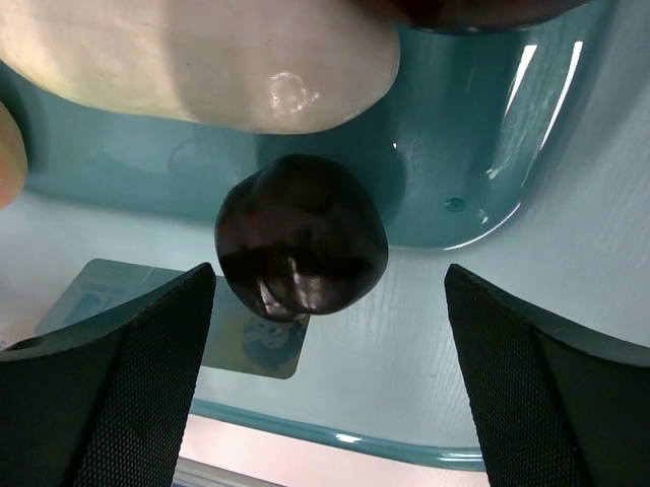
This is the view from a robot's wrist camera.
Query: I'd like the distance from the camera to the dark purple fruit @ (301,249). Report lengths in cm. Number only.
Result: 13.5
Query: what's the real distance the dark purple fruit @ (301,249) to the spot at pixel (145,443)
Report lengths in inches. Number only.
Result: 2.9
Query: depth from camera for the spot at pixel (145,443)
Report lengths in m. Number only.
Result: 0.093
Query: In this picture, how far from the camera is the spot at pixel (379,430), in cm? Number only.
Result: 29.9
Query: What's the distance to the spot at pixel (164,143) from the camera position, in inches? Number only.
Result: 7.2
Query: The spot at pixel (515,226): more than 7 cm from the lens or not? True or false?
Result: true
